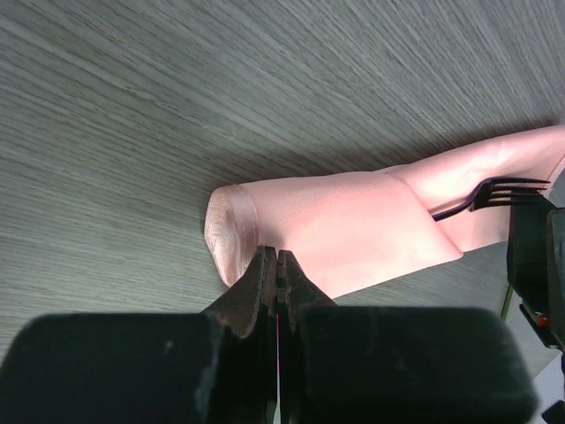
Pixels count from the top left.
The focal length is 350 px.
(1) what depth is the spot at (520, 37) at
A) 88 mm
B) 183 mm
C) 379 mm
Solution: B
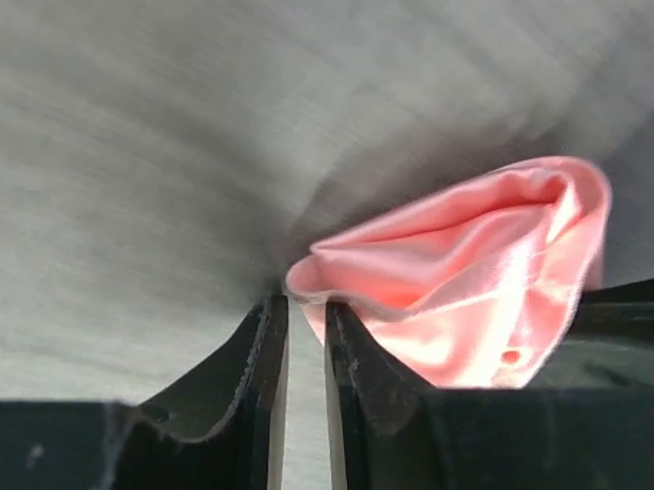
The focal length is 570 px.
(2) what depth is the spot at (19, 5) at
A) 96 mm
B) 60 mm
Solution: A
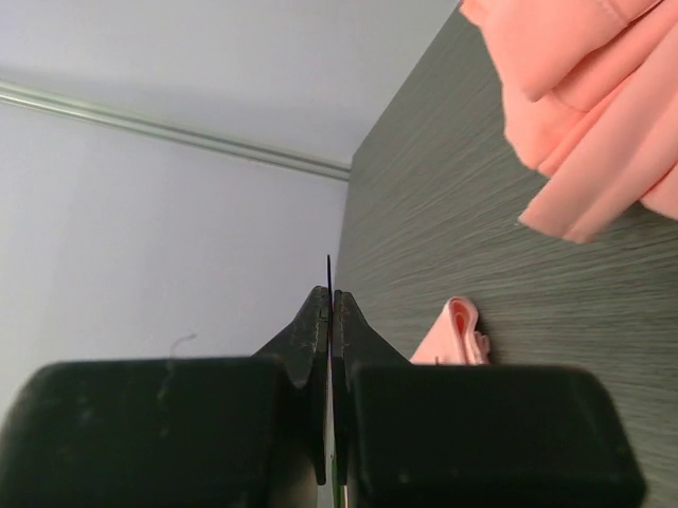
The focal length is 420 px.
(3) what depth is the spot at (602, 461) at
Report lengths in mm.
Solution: 30 mm
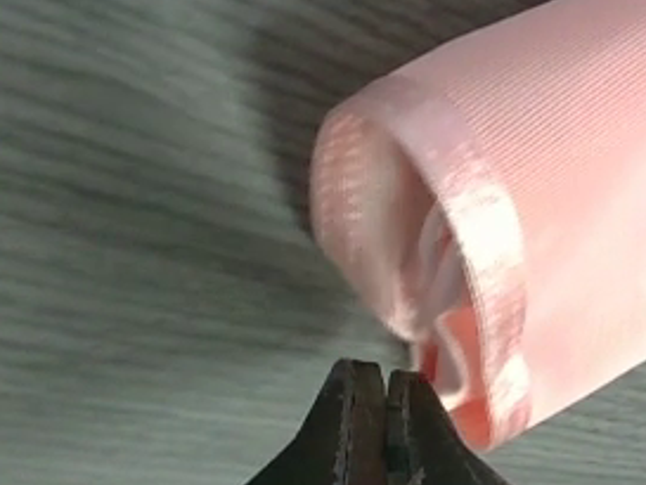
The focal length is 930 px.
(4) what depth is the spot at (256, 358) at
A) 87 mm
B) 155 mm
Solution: B
